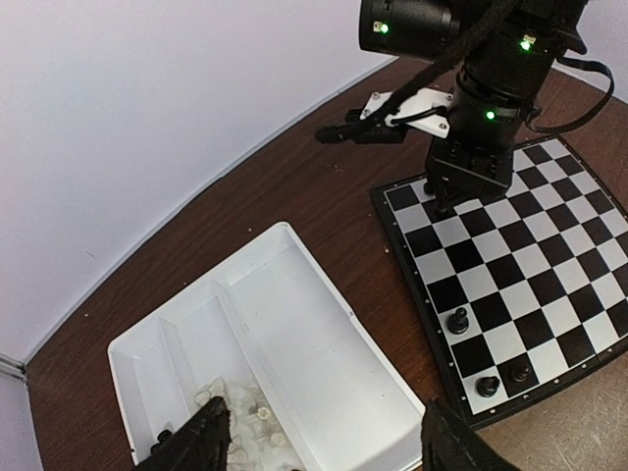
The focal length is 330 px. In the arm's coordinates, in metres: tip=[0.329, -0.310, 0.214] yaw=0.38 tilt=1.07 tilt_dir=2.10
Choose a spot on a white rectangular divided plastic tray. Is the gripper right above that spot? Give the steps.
White rectangular divided plastic tray: at (265, 319)
Going straight down, the gripper lands at: (384, 438)
Error right in the image ≈ -0.118 m
Error up in the image ≈ 0.125 m
Image right, in the arm's axes = (cos(yaw), sin(yaw)) = (cos(0.38), sin(0.38)) = (0.929, 0.371)
Image up, in the arm's axes = (-sin(yaw), cos(yaw)) = (-0.371, 0.929)
Move = error right × image right + error up × image up = -0.118 × (0.929, 0.371) + 0.125 × (-0.371, 0.929) = (-0.156, 0.072) m
Target = tip + move = (0.329, -0.310) + (-0.156, 0.072) = (0.173, -0.238) m
Length of the move = √((-0.156)² + 0.072²) = 0.172 m
Lined up (within 0.02 m)? 0.172 ≥ 0.02, so no
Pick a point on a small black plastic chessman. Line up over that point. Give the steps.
Small black plastic chessman: at (456, 321)
Going straight down, the gripper lands at: (384, 438)
Error right in the image ≈ 0.070 m
Error up in the image ≈ 0.091 m
Image right, in the arm's axes = (cos(yaw), sin(yaw)) = (cos(0.38), sin(0.38)) = (0.929, 0.371)
Image up, in the arm's axes = (-sin(yaw), cos(yaw)) = (-0.371, 0.929)
Move = error right × image right + error up × image up = 0.070 × (0.929, 0.371) + 0.091 × (-0.371, 0.929) = (0.031, 0.111) m
Target = tip + move = (0.329, -0.310) + (0.031, 0.111) = (0.360, -0.199) m
Length of the move = √(0.031² + 0.111²) = 0.115 m
Lined up already (within 0.02 m)? 0.115 ≥ 0.02, so no
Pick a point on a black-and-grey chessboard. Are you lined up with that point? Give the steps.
Black-and-grey chessboard: at (533, 260)
Going straight down, the gripper lands at: (384, 438)
Error right in the image ≈ 0.163 m
Error up in the image ≈ 0.143 m
Image right, in the arm's axes = (cos(yaw), sin(yaw)) = (cos(0.38), sin(0.38)) = (0.929, 0.371)
Image up, in the arm's axes = (-sin(yaw), cos(yaw)) = (-0.371, 0.929)
Move = error right × image right + error up × image up = 0.163 × (0.929, 0.371) + 0.143 × (-0.371, 0.929) = (0.098, 0.193) m
Target = tip + move = (0.329, -0.310) + (0.098, 0.193) = (0.427, -0.117) m
Length of the move = √(0.098² + 0.193²) = 0.216 m
Lined up (within 0.02 m)? 0.216 ≥ 0.02, so no
